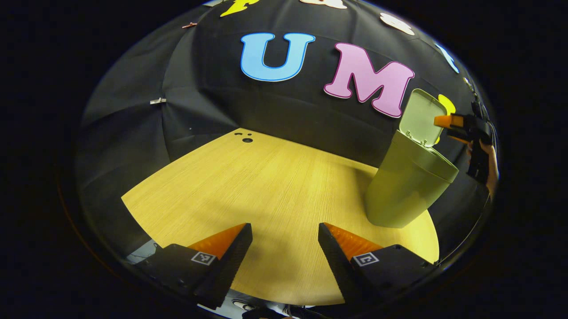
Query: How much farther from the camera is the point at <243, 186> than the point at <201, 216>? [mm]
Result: 131 mm
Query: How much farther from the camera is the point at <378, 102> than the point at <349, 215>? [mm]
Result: 65 mm
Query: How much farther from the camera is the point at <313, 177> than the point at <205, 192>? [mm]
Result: 166 mm
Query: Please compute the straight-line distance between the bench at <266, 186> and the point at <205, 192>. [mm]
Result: 189 mm
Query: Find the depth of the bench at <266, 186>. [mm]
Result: 437 mm
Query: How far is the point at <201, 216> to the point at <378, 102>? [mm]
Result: 749 mm
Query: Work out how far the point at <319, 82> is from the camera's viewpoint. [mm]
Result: 479 mm
